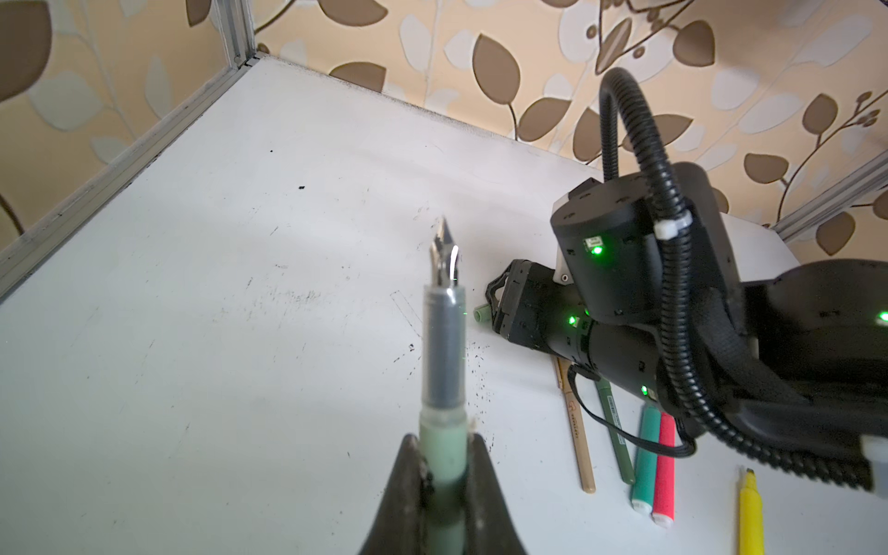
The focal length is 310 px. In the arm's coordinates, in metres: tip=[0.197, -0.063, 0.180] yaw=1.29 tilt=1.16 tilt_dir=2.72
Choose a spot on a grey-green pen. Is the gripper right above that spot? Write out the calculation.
Grey-green pen: at (442, 346)
Spot straight below the gripper: (368, 500)
Error right in the picture ≈ -0.012 m, after correcting for the viewing angle (in raw pixels, the point is right of the landing spot)
Error up in the picture ≈ 0.013 m
Picture right, in the arm's axes = (cos(yaw), sin(yaw)) = (cos(1.29), sin(1.29)) = (0.277, 0.961)
Picture up, in the arm's axes = (-sin(yaw), cos(yaw)) = (-0.961, 0.277)
Move = error right × picture right + error up × picture up = -0.012 × (0.277, 0.961) + 0.013 × (-0.961, 0.277) = (-0.016, -0.008) m
New position = tip + move = (0.197, -0.063) + (-0.016, -0.008) = (0.181, -0.071) m
Distance to move = √((-0.016)² + (-0.008)²) = 0.018 m
Lined up (within 0.02 m)? 0.018 < 0.02, so yes
